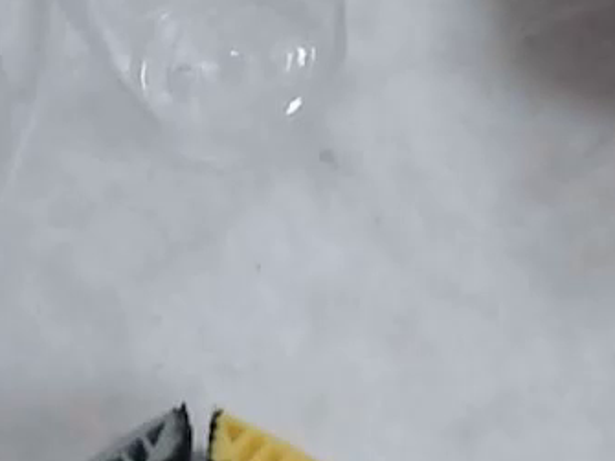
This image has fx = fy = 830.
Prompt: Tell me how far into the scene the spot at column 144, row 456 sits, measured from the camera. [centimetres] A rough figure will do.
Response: 12 centimetres

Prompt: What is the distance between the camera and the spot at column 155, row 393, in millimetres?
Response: 157 millimetres

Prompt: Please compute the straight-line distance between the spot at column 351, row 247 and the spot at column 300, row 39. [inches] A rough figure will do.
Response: 2 inches

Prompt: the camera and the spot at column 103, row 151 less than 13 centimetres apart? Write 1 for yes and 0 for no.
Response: 0

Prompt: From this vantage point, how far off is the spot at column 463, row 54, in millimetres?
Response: 175 millimetres

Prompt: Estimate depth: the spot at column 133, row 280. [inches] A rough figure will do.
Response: 6 inches

